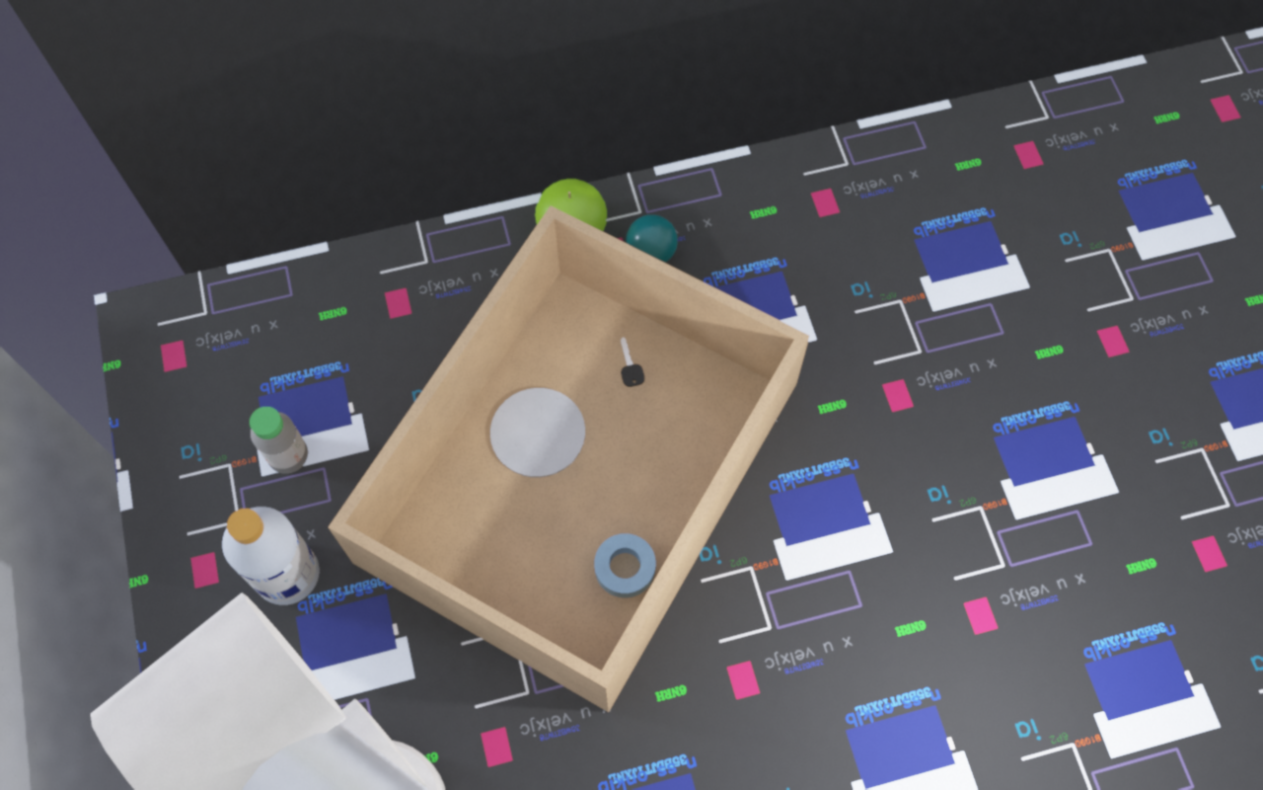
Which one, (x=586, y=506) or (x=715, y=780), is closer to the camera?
(x=715, y=780)

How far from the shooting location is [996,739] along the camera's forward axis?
50.58 inches

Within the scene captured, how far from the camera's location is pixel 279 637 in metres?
0.765

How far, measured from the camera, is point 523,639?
47.36 inches

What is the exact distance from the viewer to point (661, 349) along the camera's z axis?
144.6cm

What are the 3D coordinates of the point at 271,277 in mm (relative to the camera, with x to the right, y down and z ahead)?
(-400, -130, 1485)

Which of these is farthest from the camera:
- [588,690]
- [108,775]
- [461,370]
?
[108,775]

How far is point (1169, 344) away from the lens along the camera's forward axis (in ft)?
4.757

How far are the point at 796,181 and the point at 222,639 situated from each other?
0.984m

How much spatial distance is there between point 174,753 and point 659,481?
2.449 feet

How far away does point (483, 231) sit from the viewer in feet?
4.945

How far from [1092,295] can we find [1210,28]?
95.6 cm

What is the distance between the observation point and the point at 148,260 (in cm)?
227.3

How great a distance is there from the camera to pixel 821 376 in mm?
1436

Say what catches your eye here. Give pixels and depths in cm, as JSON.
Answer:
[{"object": "coaster", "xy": [538, 433], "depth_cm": 140.3}, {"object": "bottle", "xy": [277, 439], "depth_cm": 132.7}]

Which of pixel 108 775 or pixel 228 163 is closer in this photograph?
pixel 108 775

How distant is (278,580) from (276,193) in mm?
812

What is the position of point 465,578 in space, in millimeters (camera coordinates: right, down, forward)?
(-168, 184, 1346)
